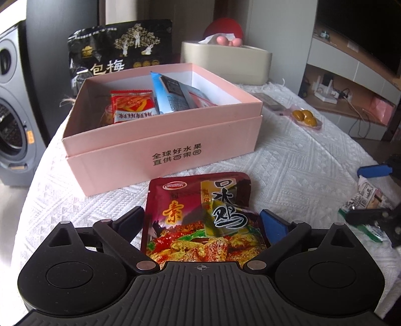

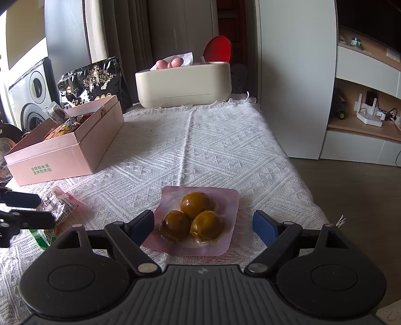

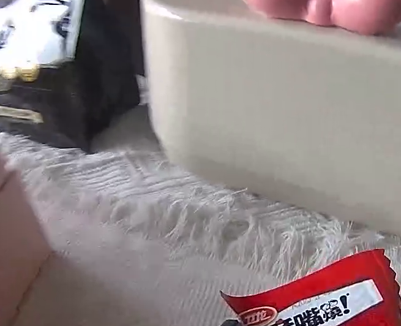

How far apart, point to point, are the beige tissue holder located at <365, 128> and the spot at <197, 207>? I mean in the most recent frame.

0.098 metres.

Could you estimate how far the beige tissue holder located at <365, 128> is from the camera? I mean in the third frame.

0.173 metres.

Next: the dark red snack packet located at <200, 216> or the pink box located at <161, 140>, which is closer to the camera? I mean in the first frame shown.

The dark red snack packet.

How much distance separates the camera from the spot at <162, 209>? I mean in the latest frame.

0.237 metres.

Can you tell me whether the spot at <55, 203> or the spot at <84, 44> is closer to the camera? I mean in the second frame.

The spot at <55, 203>.

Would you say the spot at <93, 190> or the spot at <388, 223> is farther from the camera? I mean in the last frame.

The spot at <93, 190>.

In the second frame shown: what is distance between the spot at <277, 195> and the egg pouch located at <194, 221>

0.092 metres.

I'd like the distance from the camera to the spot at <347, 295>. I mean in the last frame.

0.128 metres.

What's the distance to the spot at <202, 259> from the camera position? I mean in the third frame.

0.210 metres.

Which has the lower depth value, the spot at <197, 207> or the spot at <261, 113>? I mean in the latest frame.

The spot at <261, 113>.

